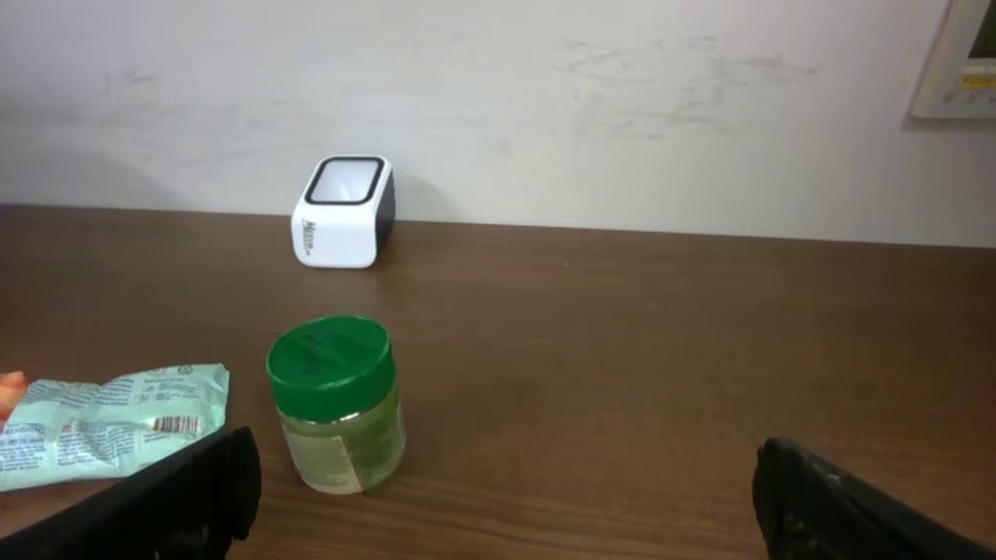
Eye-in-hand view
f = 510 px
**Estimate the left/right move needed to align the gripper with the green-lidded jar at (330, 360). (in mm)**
86 millimeters to the left

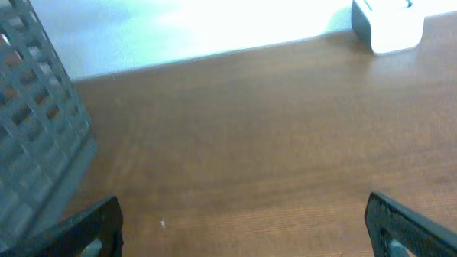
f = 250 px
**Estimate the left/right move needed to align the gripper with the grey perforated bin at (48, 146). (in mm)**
230 millimeters to the left

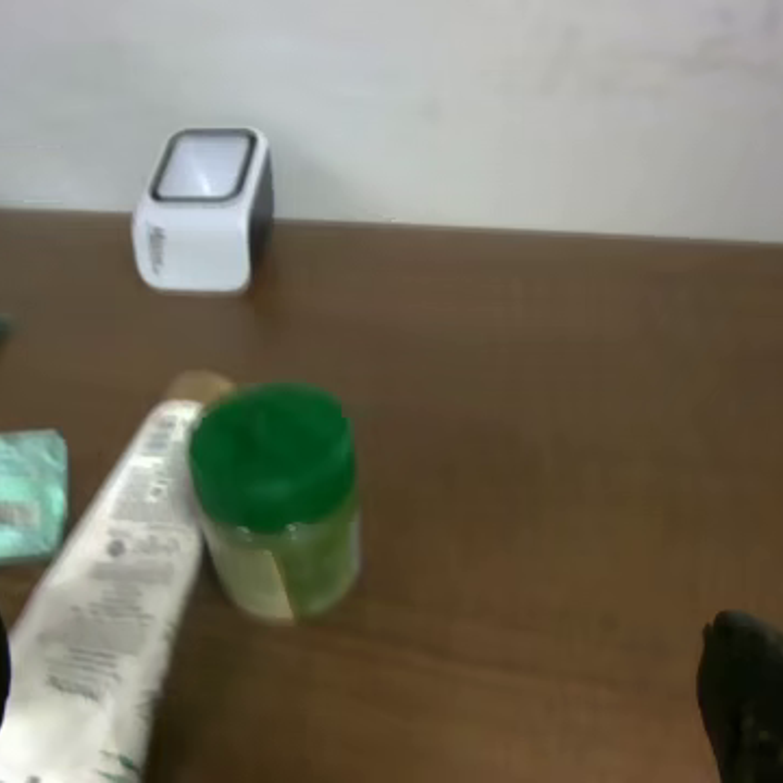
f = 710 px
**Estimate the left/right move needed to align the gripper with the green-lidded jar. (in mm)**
26 millimeters to the left

